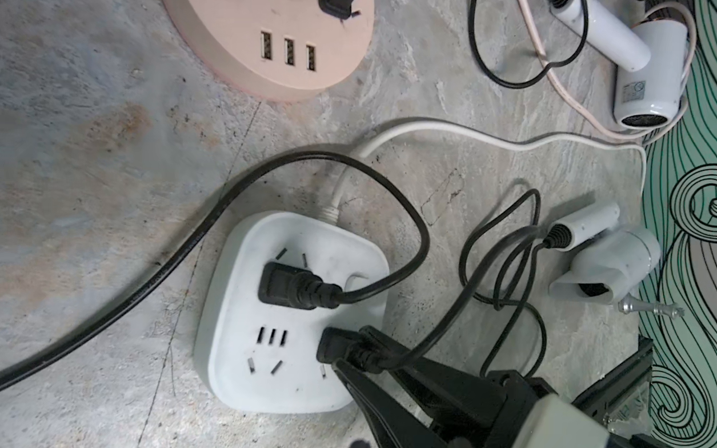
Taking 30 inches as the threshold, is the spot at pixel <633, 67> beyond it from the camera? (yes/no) no
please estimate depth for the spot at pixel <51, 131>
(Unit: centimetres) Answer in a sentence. In this image, the depth of the spot at pixel <51, 131> is roughly 18 centimetres.
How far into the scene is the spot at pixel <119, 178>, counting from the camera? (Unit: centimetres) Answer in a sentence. The spot at pixel <119, 178> lies at roughly 19 centimetres from the camera.
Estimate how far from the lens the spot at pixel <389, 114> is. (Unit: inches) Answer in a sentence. The range from the camera to the spot at pixel <389, 114> is 11 inches.
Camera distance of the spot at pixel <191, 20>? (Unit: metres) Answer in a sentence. From the lens, the spot at pixel <191, 20> is about 0.19 metres away.
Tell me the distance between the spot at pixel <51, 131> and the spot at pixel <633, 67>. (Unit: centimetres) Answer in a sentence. The actual distance between the spot at pixel <51, 131> and the spot at pixel <633, 67> is close to 57 centimetres.
